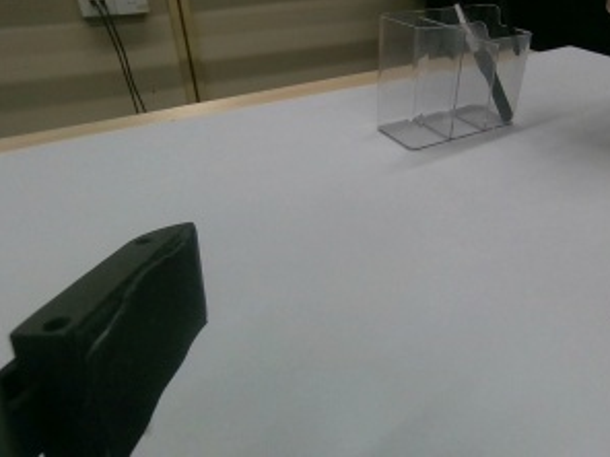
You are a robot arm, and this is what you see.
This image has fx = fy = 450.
The organizer sits thirty-five centimetres from the camera.
The width of the organizer is thirteen centimetres.
